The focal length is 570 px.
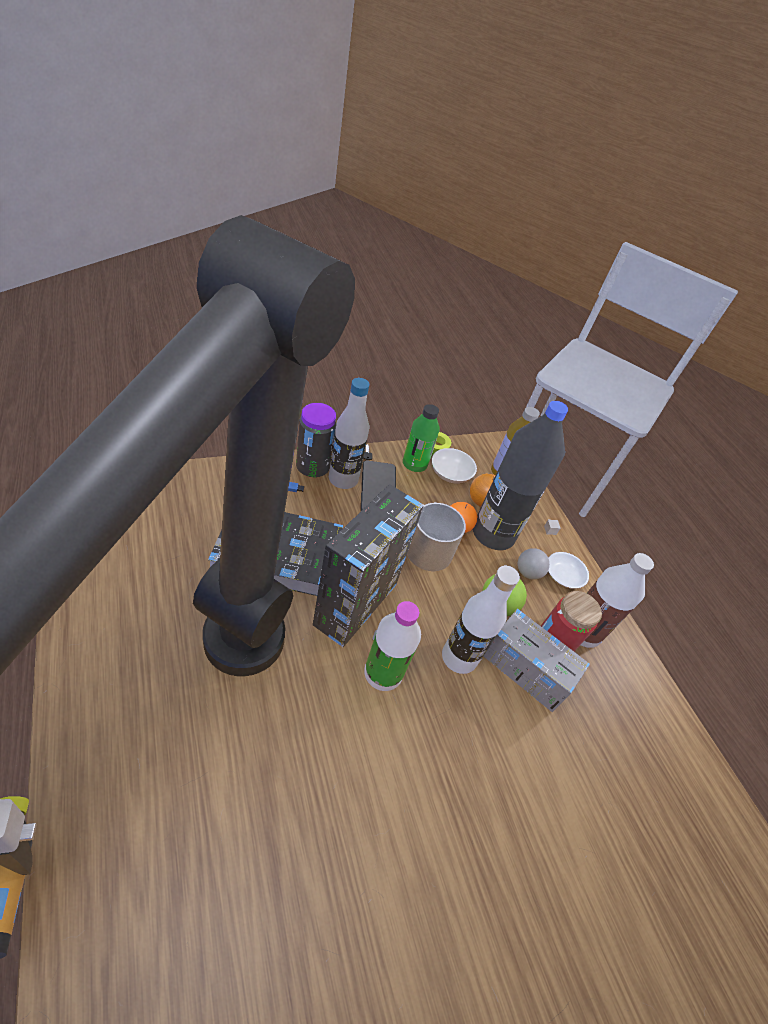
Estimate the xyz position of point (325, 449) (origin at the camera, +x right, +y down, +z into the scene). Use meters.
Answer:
(-0.109, -0.117, 1.066)

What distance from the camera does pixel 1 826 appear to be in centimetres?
47.1

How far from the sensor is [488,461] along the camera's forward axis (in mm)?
1245

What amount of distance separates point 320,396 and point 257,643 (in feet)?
6.166

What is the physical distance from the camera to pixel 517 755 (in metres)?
0.830

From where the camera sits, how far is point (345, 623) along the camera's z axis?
33.19 inches

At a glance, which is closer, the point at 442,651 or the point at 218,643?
the point at 218,643

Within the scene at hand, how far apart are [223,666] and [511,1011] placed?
532 mm

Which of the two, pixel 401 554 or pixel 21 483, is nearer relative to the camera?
pixel 401 554

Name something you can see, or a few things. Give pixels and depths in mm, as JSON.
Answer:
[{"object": "bowl", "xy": [453, 465], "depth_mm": 1210}, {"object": "bottle", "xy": [479, 623], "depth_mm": 796}]

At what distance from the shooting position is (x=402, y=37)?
3299 mm

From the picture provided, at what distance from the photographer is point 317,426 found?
3.343ft

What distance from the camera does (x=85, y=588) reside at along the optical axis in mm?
881

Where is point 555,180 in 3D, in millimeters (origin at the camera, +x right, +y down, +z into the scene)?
(978, -1890, 3249)

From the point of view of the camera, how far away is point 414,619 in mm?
738

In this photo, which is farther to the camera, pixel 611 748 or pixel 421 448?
pixel 421 448

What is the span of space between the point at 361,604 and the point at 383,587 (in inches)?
3.08

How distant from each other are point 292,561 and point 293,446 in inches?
15.08
